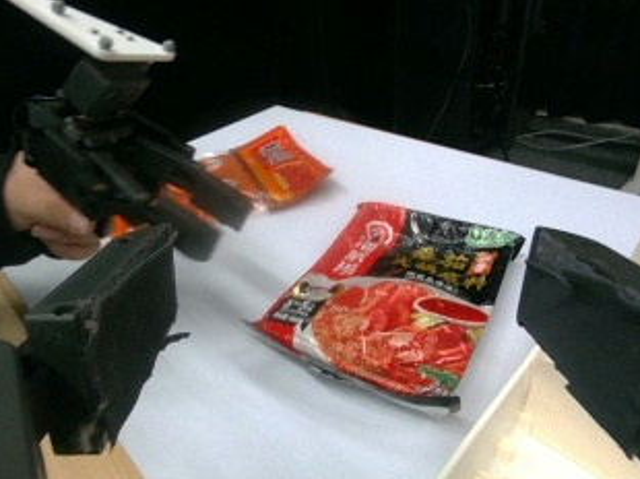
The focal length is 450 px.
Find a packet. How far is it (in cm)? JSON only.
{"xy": [380, 318], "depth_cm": 31.3}
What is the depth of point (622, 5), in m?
1.752
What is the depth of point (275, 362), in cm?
33.2
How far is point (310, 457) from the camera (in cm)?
26.9
